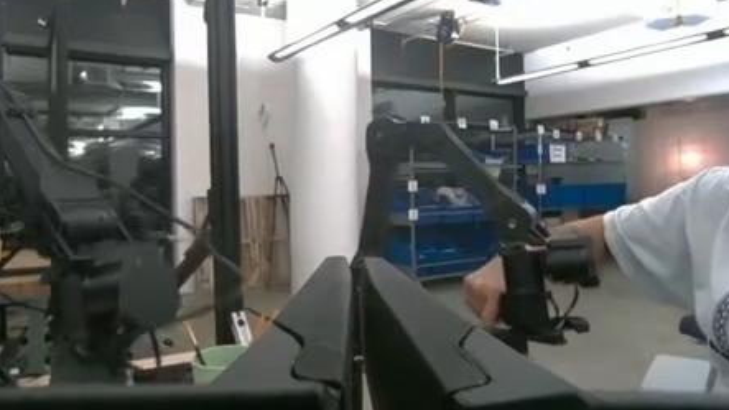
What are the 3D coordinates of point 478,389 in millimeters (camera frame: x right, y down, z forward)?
(12, 20, 59)

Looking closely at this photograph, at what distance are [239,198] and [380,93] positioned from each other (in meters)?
4.601

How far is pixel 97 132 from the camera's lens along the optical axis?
13.657ft

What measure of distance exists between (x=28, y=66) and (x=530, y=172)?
4695mm

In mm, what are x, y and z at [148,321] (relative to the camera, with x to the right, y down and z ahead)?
(-188, 101, 451)

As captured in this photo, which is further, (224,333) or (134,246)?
(224,333)

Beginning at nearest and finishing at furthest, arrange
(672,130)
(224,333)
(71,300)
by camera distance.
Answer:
(71,300), (224,333), (672,130)

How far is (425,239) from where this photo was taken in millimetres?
5705

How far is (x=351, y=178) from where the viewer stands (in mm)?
4450

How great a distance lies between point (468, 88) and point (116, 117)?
3433 mm

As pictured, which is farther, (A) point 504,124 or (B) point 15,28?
(A) point 504,124

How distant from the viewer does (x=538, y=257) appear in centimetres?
70.6

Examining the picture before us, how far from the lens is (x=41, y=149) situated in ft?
1.736

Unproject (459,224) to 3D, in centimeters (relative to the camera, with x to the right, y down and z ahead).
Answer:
(100.4, 20.7, 584.0)

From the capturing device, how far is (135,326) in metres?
0.454

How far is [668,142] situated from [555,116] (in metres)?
1.068

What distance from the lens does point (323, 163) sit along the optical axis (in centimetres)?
445.6

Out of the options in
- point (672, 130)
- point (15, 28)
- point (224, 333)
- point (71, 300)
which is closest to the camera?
point (71, 300)

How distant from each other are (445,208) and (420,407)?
578.1 centimetres

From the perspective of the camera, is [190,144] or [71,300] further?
[190,144]

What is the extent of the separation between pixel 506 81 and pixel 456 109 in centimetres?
65.3

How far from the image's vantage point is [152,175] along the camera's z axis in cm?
430.4

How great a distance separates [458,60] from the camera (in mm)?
5548
